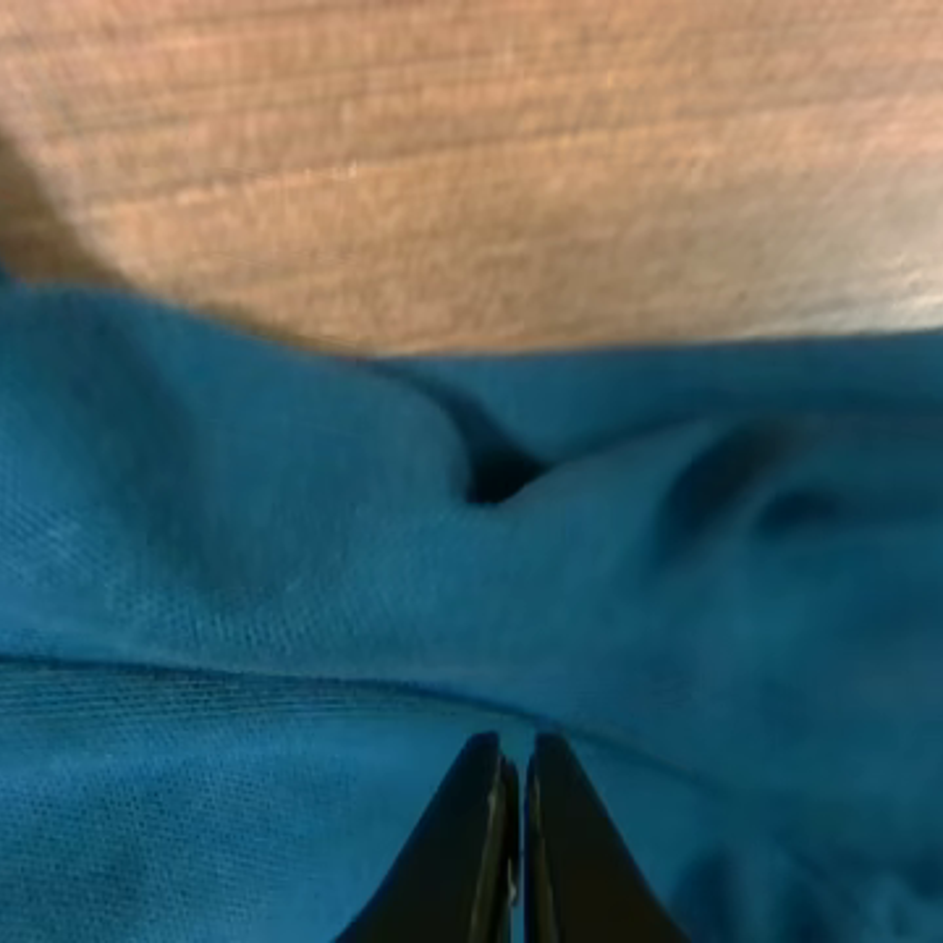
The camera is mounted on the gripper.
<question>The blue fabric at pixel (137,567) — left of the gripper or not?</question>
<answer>Yes.</answer>
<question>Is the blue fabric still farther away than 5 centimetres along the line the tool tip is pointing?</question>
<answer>No.</answer>
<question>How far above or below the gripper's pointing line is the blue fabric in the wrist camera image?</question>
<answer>0.6 centimetres up.</answer>
